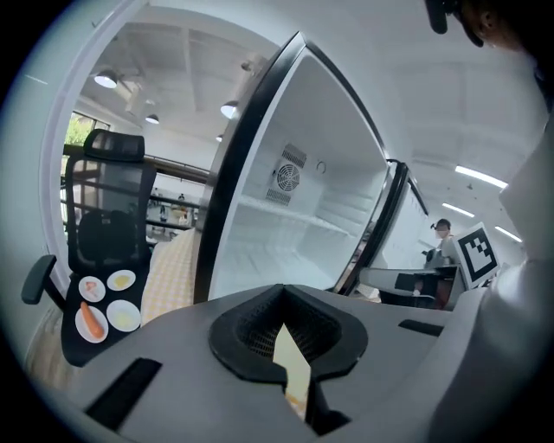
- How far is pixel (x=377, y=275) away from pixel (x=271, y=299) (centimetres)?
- 14.5 cm
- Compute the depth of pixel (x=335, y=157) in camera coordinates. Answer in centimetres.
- 40.2 cm
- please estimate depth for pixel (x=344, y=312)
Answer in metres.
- 0.057 m
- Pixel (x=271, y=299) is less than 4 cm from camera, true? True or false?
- False
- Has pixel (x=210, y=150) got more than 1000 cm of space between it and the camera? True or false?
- False
